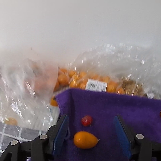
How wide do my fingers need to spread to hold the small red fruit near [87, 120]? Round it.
2cm.
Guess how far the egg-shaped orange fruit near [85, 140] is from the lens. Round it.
15cm.
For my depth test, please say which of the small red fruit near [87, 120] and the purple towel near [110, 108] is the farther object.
The purple towel.
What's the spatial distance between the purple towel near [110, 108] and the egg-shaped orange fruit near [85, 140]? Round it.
12cm.
